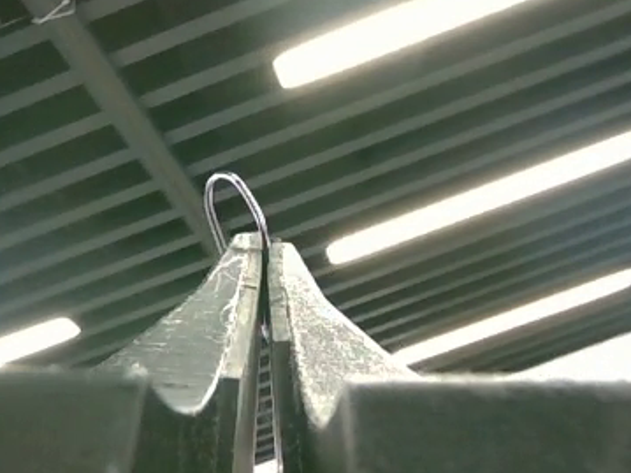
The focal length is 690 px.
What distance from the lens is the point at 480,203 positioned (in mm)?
2380

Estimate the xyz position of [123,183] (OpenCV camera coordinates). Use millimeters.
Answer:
(-514, -141, 1817)

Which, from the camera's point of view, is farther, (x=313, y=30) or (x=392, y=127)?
(x=392, y=127)

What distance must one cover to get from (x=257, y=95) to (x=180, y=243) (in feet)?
1.771

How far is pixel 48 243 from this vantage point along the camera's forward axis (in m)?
1.906

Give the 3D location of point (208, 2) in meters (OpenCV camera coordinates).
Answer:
(-0.241, -0.524, 1.496)

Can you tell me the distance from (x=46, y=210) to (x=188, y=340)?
1.855 meters

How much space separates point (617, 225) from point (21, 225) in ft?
7.243

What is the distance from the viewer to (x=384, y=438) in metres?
0.033

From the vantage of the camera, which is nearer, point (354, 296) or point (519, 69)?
point (519, 69)

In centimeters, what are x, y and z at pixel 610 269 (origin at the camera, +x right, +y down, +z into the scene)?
(125.5, 13.6, 303.6)

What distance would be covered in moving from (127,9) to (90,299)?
1.023 meters

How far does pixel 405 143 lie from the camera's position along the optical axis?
6.799ft

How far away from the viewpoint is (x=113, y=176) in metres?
1.825

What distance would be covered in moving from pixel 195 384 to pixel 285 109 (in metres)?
1.793

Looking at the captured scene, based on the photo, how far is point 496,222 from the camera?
255.2 centimetres

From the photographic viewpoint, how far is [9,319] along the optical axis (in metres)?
2.098

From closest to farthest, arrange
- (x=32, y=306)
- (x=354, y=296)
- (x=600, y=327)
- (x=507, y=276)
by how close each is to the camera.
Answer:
(x=32, y=306), (x=354, y=296), (x=507, y=276), (x=600, y=327)

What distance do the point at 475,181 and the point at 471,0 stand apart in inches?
29.95

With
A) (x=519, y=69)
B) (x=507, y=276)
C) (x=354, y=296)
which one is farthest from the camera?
(x=507, y=276)

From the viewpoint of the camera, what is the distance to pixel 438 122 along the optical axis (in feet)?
6.802

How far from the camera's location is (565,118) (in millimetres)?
2200

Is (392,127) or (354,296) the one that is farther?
(354,296)
